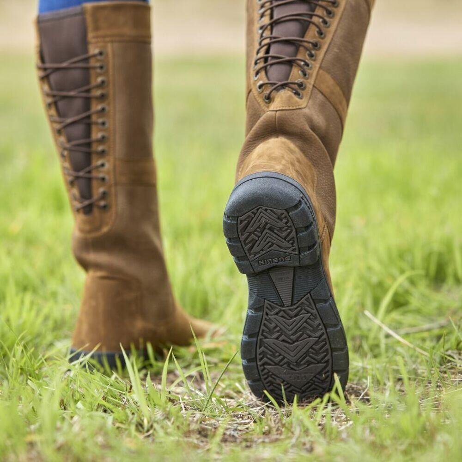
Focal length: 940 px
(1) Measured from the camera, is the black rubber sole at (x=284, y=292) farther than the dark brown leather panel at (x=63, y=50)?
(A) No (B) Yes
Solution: (A)
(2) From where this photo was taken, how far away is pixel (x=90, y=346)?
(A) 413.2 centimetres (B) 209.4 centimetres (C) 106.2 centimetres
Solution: (C)
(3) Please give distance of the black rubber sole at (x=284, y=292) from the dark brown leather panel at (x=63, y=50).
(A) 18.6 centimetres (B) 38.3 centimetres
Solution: (B)
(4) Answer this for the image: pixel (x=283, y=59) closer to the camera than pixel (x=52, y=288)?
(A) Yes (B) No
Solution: (A)
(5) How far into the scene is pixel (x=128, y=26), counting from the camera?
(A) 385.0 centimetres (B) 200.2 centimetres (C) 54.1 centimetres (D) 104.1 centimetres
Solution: (D)
